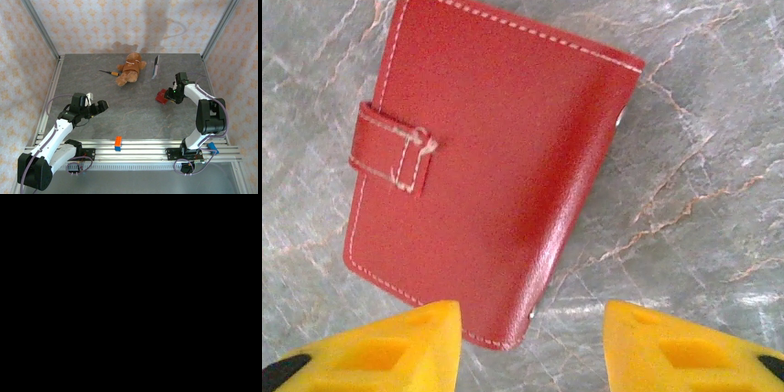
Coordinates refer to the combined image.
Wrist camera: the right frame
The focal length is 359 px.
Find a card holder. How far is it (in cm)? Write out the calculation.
Pixel: (482, 168)
Edge pixels: (355, 127), (580, 209)
Apparent span = √((580 - 355)² + (209 - 127)²) = 239 px
Real span ≈ 8.0 cm
Distance = focal length × real span / apparent span = 359 × 8.0 / 239 = 12.0 cm
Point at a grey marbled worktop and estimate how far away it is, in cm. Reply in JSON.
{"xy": [710, 103], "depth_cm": 10.1}
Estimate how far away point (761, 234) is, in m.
0.105
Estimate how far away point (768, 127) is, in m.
0.098
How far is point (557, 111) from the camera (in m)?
0.100
